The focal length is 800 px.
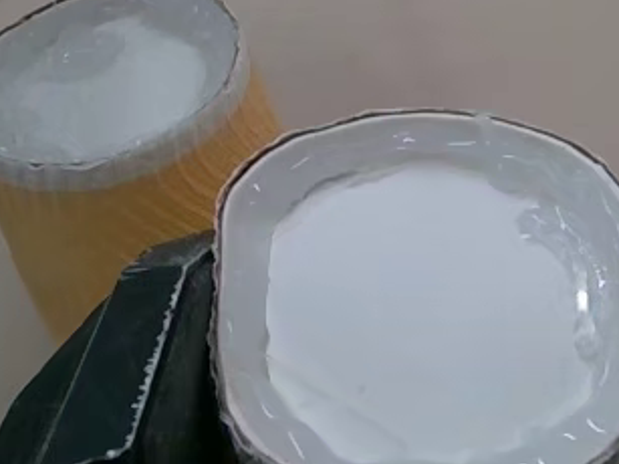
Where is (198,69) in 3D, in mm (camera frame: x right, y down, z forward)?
(-20, -30, 148)

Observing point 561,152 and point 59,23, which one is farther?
point 59,23

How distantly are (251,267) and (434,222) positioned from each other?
0.86 inches

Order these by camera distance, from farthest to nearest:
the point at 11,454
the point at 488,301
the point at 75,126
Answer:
1. the point at 75,126
2. the point at 488,301
3. the point at 11,454

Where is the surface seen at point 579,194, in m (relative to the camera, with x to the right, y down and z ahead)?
(0.032, -0.004, 0.091)

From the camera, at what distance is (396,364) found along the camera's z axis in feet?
0.263

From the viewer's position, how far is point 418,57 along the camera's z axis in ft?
0.871

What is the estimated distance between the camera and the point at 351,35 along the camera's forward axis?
0.907 feet

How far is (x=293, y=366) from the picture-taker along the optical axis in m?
0.080

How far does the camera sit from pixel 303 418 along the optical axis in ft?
0.248

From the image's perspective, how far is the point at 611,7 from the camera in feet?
0.897

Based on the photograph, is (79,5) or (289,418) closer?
(289,418)

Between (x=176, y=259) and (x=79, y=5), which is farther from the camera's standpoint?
(x=79, y=5)

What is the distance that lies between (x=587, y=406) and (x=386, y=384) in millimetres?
19

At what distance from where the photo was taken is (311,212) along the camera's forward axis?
0.309 ft

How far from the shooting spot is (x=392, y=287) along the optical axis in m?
0.087

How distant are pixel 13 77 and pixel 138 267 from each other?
8.3cm

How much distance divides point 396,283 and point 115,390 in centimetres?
3.4

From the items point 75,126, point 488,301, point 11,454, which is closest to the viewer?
point 11,454

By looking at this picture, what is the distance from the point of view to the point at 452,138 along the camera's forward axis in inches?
3.92

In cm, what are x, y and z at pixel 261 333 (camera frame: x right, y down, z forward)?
(-0.5, 1.0, 8.3)

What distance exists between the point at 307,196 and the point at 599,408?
0.041 m

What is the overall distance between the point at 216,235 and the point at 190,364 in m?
0.020
